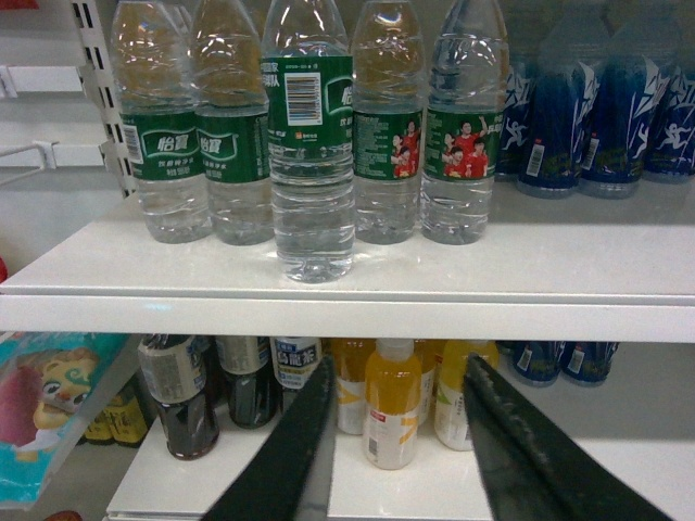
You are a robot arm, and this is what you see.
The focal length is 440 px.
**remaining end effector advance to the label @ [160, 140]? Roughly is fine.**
29 cm

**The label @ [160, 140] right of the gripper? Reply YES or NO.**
NO

